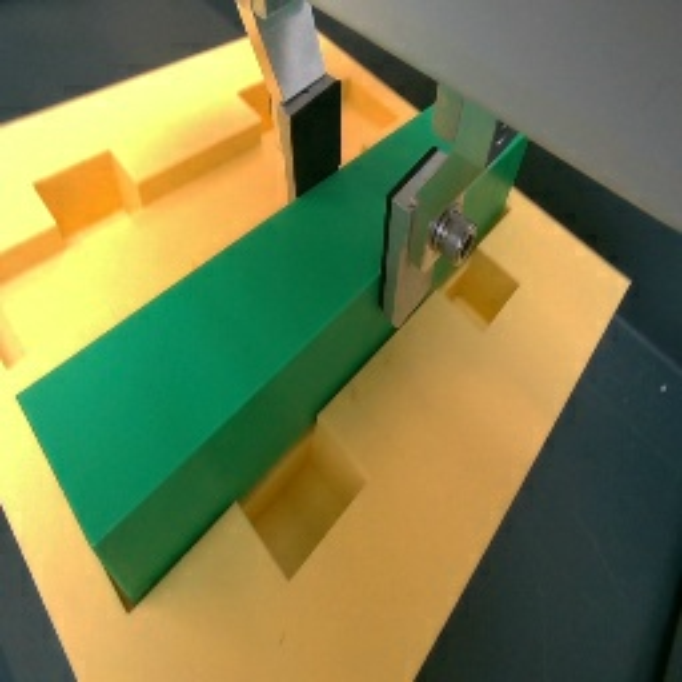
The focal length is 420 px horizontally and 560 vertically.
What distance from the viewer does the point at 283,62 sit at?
0.401 ft

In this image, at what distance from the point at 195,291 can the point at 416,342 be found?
0.270 ft

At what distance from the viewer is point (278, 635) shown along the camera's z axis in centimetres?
10.6

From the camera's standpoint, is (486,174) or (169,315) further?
(486,174)

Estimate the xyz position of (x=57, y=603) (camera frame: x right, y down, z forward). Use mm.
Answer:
(-69, 49, 102)

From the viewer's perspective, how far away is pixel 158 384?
0.325 ft

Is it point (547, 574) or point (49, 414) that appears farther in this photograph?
point (547, 574)

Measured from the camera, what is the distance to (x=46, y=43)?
1.028 feet

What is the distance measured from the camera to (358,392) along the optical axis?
0.470 ft

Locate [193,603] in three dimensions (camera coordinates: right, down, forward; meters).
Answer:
(-0.036, 0.051, 0.107)

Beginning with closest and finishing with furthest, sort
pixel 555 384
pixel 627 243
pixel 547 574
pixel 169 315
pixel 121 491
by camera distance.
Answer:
pixel 121 491
pixel 169 315
pixel 555 384
pixel 547 574
pixel 627 243

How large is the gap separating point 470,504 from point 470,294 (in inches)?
3.72

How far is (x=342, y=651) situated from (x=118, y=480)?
0.064m

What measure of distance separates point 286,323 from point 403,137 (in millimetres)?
87

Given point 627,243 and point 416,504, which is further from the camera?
point 627,243

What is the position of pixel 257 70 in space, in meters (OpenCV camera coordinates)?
(-0.043, -0.115, 0.235)

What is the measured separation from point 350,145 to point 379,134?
0.66 inches

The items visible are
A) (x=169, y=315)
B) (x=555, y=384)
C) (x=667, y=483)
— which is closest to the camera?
(x=169, y=315)

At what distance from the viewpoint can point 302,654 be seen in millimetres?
105

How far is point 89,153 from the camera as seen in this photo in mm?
182

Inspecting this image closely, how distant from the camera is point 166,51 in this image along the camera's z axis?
333mm

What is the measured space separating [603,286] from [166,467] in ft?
0.630

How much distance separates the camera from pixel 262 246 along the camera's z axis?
0.126 metres
